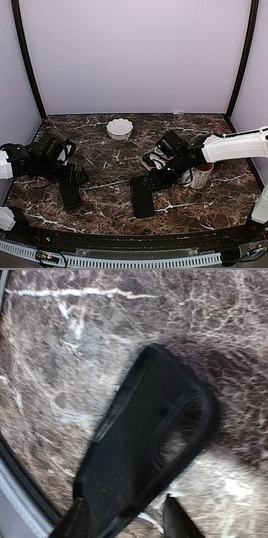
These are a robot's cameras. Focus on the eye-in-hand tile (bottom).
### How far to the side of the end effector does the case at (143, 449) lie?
right 1.2 cm

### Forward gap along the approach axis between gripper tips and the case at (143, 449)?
5.1 cm

